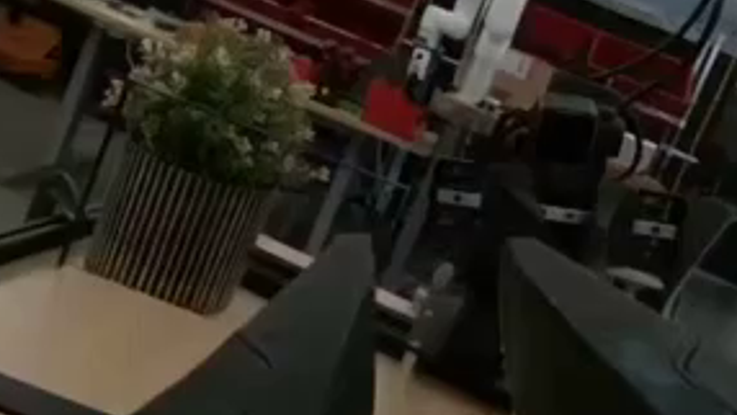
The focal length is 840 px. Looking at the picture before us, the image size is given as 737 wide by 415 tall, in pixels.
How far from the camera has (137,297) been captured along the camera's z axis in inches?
26.30

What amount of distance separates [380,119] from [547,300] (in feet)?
10.502

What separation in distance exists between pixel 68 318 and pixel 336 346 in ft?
1.814

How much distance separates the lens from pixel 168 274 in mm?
687

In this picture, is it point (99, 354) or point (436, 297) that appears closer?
point (99, 354)

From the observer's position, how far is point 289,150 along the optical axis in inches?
27.80

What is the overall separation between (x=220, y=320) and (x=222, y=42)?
0.749 ft

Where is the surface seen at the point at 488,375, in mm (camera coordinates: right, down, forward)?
(108, 150, 769)

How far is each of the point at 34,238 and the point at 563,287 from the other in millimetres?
650

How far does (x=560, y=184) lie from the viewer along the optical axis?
0.606 meters

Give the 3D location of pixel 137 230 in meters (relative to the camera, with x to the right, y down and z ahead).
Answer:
(-0.186, 0.018, 0.680)

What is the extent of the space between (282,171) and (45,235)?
0.652 ft

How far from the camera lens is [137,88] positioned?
677 mm

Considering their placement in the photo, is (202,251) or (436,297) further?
(436,297)

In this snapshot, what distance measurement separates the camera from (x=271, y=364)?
0.071 m

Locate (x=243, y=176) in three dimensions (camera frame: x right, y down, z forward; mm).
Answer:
(-102, -26, 683)

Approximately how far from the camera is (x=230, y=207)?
27.12 inches

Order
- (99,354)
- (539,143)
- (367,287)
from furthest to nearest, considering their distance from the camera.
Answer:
1. (539,143)
2. (99,354)
3. (367,287)

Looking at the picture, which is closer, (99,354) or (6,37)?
(99,354)

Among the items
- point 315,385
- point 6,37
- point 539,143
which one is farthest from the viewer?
point 6,37

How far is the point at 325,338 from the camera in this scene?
76 mm

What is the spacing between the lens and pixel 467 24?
3.151 m

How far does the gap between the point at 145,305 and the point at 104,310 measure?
0.044 m
